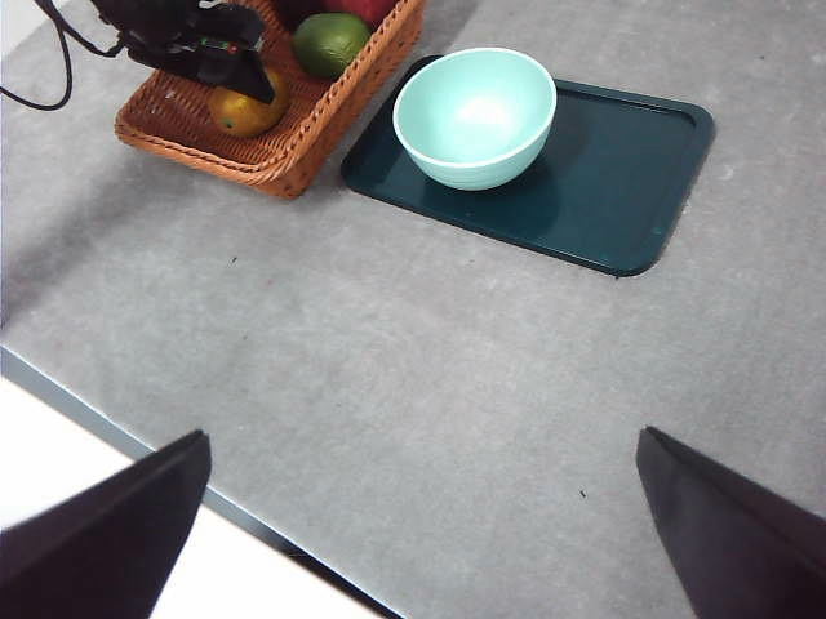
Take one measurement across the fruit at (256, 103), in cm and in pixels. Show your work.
Real size: about 6.9 cm
Edges: (214, 120), (288, 91)
Size in pixels = sqrt((288 - 214)^2 + (120 - 91)^2) = 79 px
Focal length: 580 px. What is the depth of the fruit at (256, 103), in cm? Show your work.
Depth = focal length * real size / size in pixels = 580 * 6.9 / 79 = 50.7 cm
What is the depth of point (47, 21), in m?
0.727
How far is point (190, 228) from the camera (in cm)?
50.5
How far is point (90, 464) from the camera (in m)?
0.415
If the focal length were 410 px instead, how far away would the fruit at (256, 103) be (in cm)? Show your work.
Depth = focal length * real size / size in pixels = 410 * 6.9 / 79 = 35.8 cm
